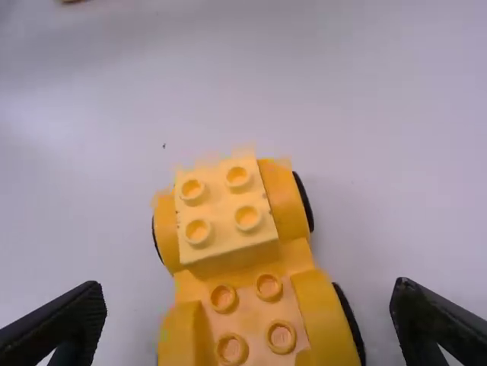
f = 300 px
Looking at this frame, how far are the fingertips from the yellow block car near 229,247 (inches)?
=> Straight-line range from the fingertips to the yellow block car near 229,247: 0.7 in.
